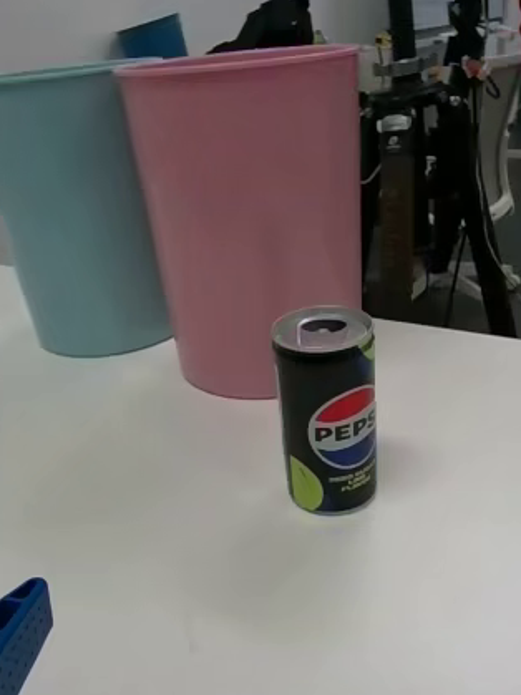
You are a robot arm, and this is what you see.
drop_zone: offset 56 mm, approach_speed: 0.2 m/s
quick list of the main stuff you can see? Pink bin, light blue bin, darker blue bin, Pepsi can, tripod-like stand
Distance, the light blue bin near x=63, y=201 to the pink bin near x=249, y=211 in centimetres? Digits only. 17.4
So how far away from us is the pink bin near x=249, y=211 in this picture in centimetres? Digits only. 41.5
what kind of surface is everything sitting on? A plain white tabletop
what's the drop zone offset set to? 56 mm
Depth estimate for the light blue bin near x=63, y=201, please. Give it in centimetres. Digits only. 51.1
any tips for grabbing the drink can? Grip the sides gently, keep it upright since it's open
